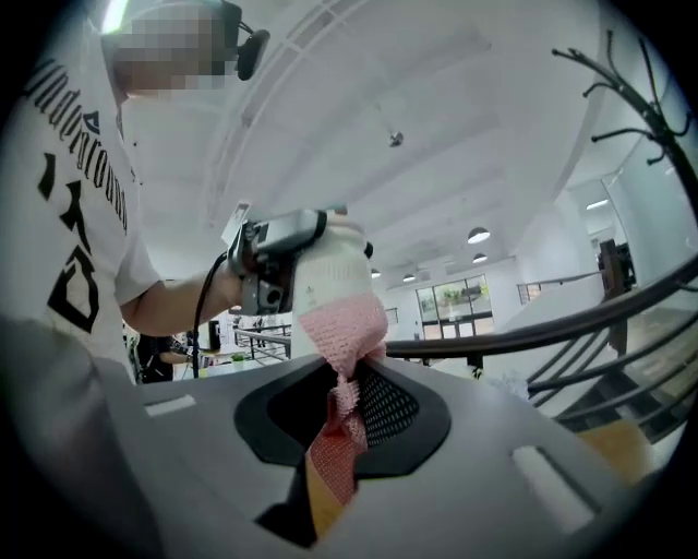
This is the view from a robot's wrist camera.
Looking at the container located at (324, 273) and the point at (492, 250), the one further back is the point at (492, 250).
Looking at the point at (442, 133) and the point at (215, 203), the one further back is the point at (215, 203).
Looking at the point at (404, 175) and the point at (209, 333), the one further back is the point at (404, 175).
From the viewpoint of this photo, the point at (359, 151) is 242 centimeters away.
The depth of the point at (252, 165) is 224 centimeters.
Straight-line distance, the point at (492, 250) to the container located at (324, 273): 748 centimeters.
Straight-line distance, the point at (215, 203) to the point at (252, 165): 115 centimeters.
The distance of the point at (209, 333) from the point at (359, 151) is about 396 centimeters.
